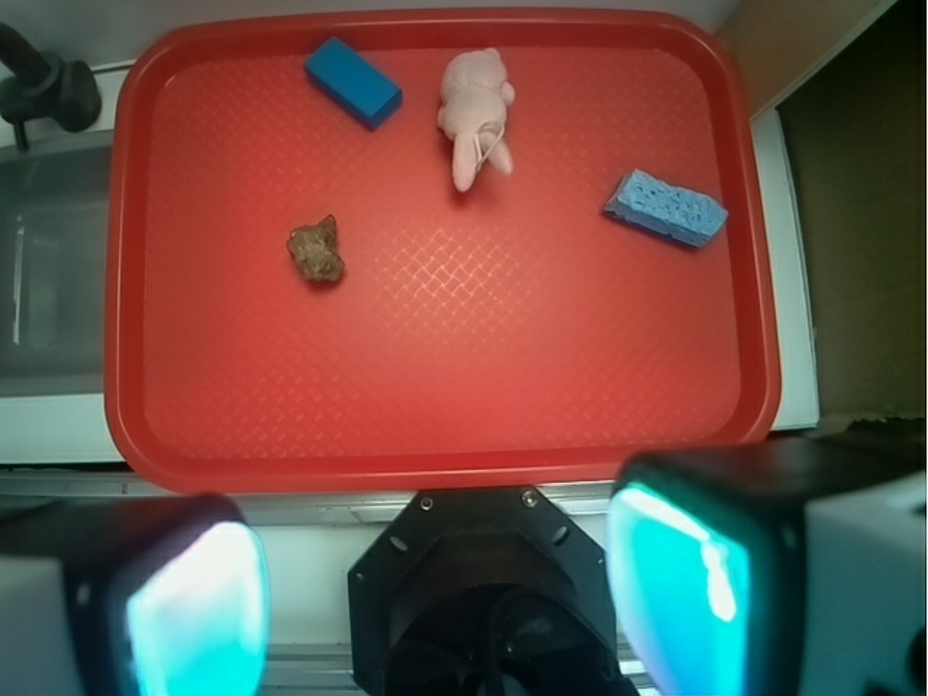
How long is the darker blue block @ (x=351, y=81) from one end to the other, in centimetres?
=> Roughly 6.6 cm.
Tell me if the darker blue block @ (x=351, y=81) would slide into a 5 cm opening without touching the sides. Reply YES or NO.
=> YES.
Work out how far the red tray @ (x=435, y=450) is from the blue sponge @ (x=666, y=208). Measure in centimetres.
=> Roughly 20.9 cm.
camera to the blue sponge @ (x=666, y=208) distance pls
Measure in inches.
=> Roughly 11.6 in.
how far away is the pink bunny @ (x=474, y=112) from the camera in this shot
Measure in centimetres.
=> Roughly 28.6 cm.
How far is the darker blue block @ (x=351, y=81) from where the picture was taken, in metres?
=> Roughly 0.305 m.
